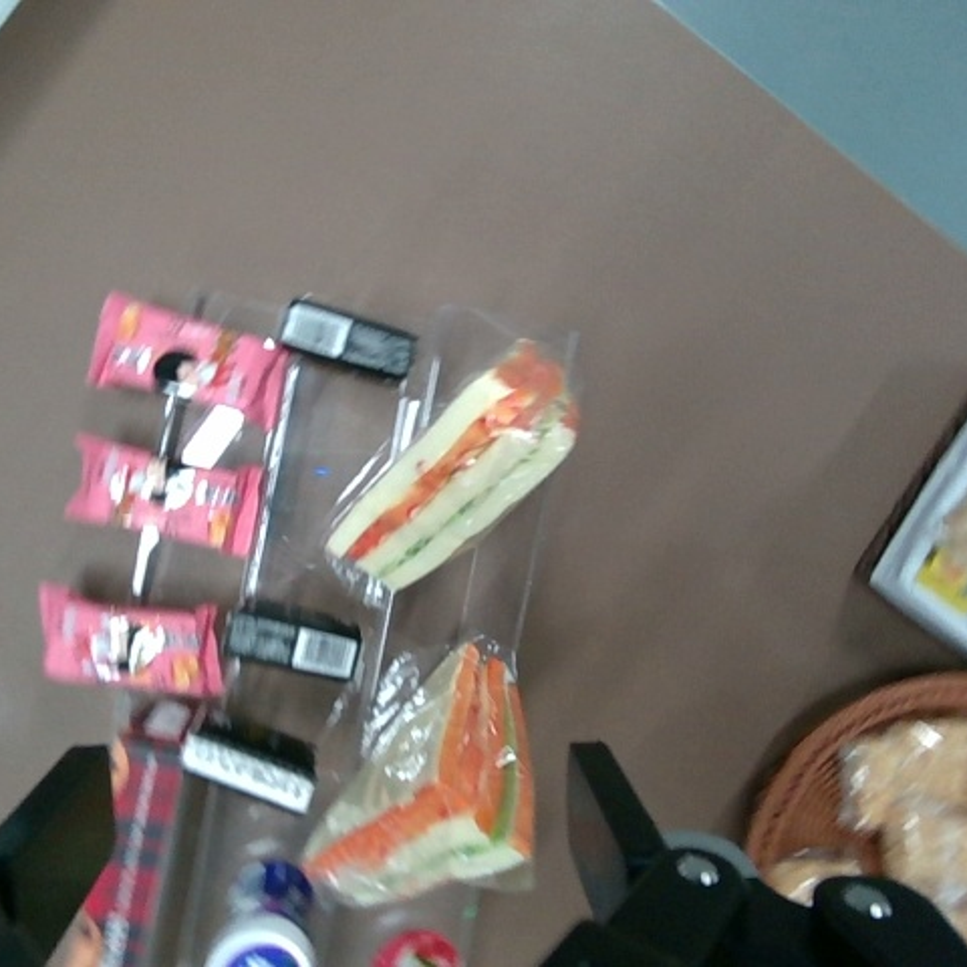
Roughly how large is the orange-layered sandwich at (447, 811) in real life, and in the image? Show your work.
Actual span ≈ 12.1 cm
Edges: (382, 903), (521, 708)
Span in the image = √((521 - 382)² + (903 - 708)²) = 239 px
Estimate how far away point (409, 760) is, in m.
0.364
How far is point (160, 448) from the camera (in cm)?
55.6
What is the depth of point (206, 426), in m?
0.553
